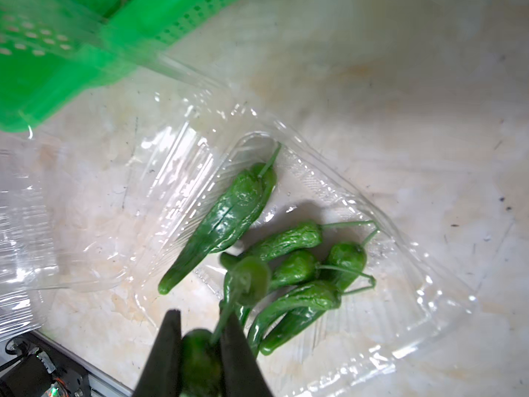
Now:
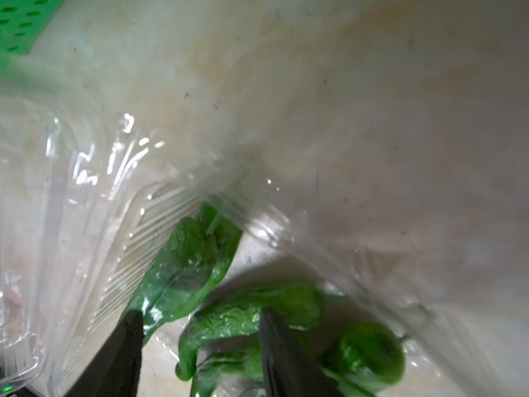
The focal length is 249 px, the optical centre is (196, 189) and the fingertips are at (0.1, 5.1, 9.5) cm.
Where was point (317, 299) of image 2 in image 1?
[318, 228]
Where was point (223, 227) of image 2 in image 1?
[267, 174]
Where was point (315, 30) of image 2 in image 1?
[324, 73]
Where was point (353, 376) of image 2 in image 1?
[338, 268]
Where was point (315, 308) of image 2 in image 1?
[317, 233]
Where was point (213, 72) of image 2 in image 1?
[263, 90]
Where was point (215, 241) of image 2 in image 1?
[261, 182]
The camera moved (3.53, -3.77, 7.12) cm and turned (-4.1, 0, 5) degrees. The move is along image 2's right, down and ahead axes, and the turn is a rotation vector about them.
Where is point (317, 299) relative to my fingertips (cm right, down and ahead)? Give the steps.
Match in image 1: (318, 228)
Lens distortion: small
Without the rotation = (318, 228) rotated by (4.1, 0, -5) degrees = (319, 199)
Parallax in y = 199 - 299 = -100 px
Pixels from centre = 199 - 189 = 10 px
Depth = (focal length × move down - pixels from centre × move ahead) / parallax = (249 × (-3.77) - 10 × 7.12) / (-100) = (-938.73 - 71.2) / (-100) = -1009.93 / (-100) = 10.1 cm
Right of the camera ≈ 4.9 cm
Down from the camera ≈ 4.2 cm
Offset = (right, down, depth) - fingertips = (4.9, 4.2, 10.1) - (0.1, 5.1, 9.5) = (4.8, -0.9, 0.6) cm
Is that point where the fingertips would close? maybe
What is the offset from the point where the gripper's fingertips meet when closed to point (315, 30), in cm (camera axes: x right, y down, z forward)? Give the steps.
Match in image 1: (324, 73)
Lens distortion: small, but non-square pixels can throw off triangulation
Estimated depth ≈ 8.4 cm
Right of the camera ≈ 4.0 cm
Down from the camera ≈ -5.0 cm
Offset = (right, down, depth) - fingertips = (4.0, -5.0, 8.4) - (0.1, 5.1, 9.5) = (3.9, -10.1, -1.1) cm
Is that point where the fingertips would close? no
